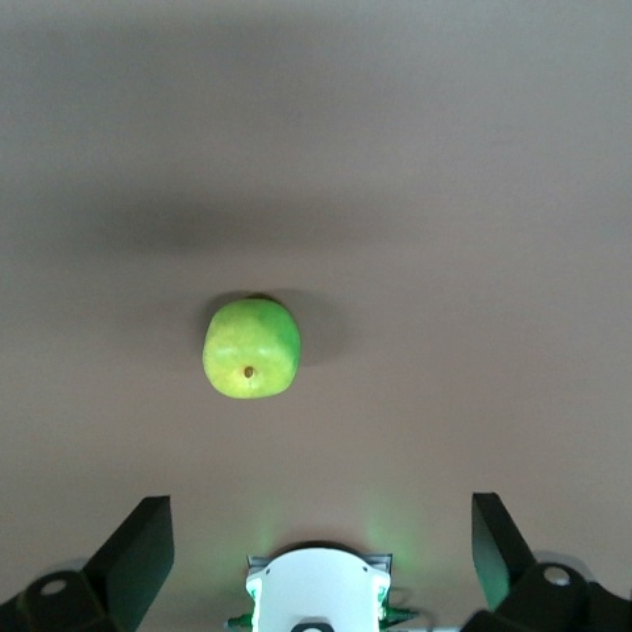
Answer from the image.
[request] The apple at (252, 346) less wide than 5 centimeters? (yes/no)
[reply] No
